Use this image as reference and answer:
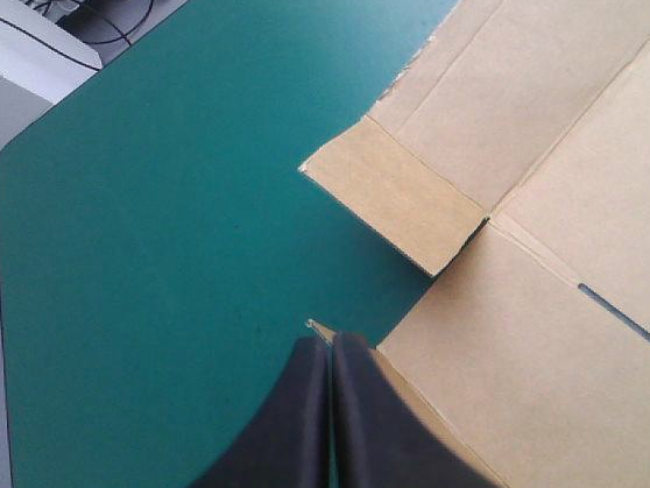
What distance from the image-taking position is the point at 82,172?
53.3 centimetres

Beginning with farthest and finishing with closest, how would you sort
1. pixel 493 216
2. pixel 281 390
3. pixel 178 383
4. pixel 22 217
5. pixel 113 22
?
pixel 113 22 → pixel 22 217 → pixel 178 383 → pixel 493 216 → pixel 281 390

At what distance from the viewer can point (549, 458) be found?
0.283 metres

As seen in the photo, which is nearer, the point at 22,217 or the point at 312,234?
the point at 312,234

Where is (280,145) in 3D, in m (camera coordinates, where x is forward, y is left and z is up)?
(0.429, 0.034, 0.074)

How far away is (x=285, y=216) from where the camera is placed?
41.0 centimetres

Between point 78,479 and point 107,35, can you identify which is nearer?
point 78,479

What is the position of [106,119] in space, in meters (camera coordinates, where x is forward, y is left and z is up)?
(0.536, 0.204, 0.117)

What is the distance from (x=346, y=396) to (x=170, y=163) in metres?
0.421

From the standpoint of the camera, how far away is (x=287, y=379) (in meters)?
0.098

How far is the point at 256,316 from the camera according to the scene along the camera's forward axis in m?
0.401

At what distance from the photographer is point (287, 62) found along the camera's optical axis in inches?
17.52

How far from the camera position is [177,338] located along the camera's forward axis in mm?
430

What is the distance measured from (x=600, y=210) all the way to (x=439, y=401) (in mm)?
130

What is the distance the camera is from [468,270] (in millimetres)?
317

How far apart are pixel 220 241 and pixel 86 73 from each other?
1.490 metres

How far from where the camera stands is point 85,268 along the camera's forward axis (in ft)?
1.636

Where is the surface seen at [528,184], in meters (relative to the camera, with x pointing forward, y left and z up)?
(0.315, -0.111, 0.033)

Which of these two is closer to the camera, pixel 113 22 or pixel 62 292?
pixel 62 292

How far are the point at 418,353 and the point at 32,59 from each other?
4.902 feet

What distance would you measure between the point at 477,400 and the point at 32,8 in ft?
5.843

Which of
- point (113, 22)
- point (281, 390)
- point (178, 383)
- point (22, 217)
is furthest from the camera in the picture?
point (113, 22)

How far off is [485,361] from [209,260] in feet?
0.721
